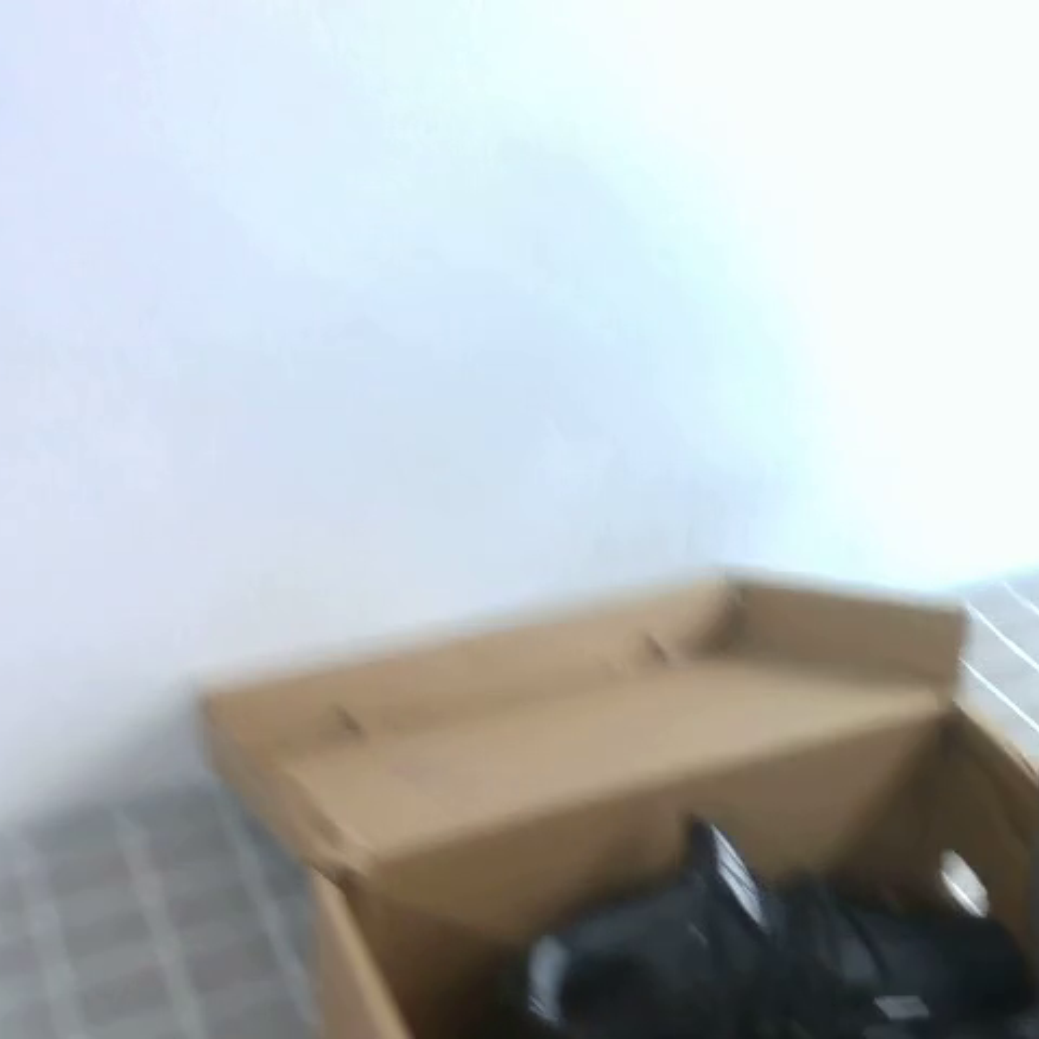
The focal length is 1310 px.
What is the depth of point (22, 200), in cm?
51.3
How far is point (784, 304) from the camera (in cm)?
73.4
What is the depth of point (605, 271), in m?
0.663
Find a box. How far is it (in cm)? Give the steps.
Location: (477, 788)
Edge pixels: (302, 857), (996, 738)
Apparent size = √((996 − 302)² + (857 − 738)²) = 704 px
Physical size ≈ 32.4 cm
Distance = focal length × physical size ÷ apparent size = 1310 × 32.4 ÷ 704 = 60.3 cm
